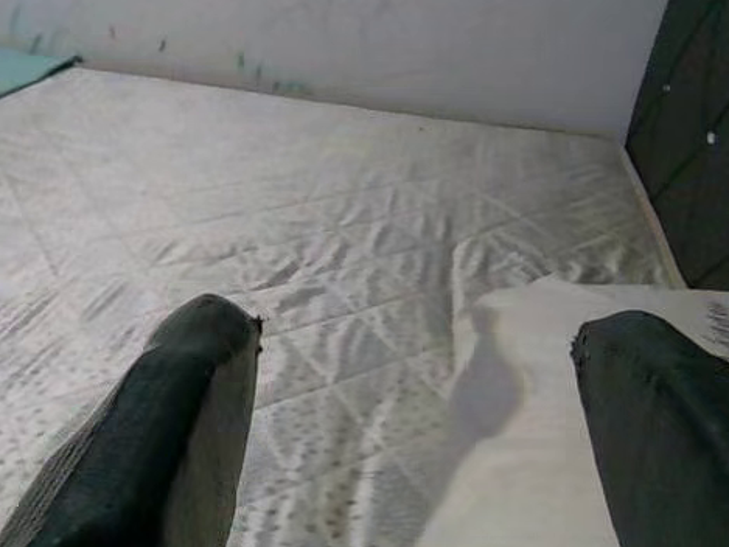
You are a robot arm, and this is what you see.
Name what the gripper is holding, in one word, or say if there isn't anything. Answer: Nothing
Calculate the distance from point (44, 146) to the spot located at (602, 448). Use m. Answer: 1.180 metres.
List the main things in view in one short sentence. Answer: Two dark gripper fingers, a pale quilted mattress, a white cloth-like item, a marked wall, a dark panel and a bit of teal material are in view.
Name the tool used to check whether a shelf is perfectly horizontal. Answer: A spirit level
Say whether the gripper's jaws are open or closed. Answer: Open, spread apart
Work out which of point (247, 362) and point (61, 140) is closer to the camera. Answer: Point (247, 362).
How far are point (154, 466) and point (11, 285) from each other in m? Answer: 0.808 metres.
